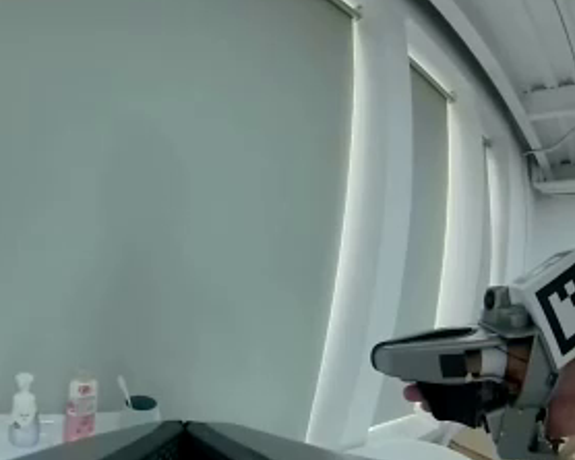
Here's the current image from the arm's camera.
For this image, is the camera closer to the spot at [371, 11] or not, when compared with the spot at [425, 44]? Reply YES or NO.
YES.
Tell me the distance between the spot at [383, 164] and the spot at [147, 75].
96.4 cm.
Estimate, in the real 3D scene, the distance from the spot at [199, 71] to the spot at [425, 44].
146.7 cm.
